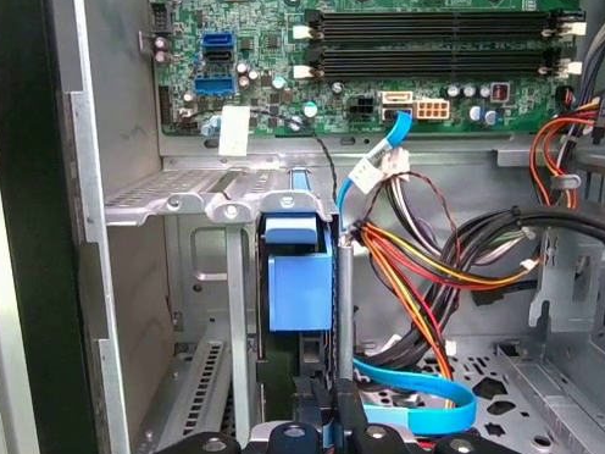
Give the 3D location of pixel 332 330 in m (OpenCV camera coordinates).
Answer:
(0.011, 0.037, 0.173)

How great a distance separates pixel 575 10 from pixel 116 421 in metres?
0.302

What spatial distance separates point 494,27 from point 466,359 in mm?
210

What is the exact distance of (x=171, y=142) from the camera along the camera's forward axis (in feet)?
0.964

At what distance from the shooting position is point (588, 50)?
28.0 cm

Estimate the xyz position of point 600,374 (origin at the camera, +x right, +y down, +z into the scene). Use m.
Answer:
(0.165, 0.081, 0.270)

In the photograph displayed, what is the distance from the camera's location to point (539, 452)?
239 millimetres

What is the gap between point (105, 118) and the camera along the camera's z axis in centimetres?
21.4

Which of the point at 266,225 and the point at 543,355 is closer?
the point at 266,225

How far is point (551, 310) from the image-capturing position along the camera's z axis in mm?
272

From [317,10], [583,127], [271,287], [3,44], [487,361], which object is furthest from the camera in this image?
[487,361]

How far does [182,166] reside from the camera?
302mm

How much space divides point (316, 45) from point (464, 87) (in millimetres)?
87

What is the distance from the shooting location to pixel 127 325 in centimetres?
23.0

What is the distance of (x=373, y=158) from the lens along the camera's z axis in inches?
9.51

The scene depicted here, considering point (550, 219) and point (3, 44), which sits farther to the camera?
point (550, 219)

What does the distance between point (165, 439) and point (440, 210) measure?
207mm

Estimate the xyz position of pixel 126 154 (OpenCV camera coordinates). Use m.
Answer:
(-0.089, -0.037, 0.240)

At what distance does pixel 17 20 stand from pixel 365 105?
185 millimetres

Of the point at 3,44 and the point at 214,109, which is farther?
the point at 214,109

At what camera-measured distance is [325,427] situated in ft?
0.455

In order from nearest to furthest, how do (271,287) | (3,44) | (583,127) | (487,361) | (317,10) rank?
(3,44), (271,287), (317,10), (583,127), (487,361)

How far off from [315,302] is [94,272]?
0.232 feet
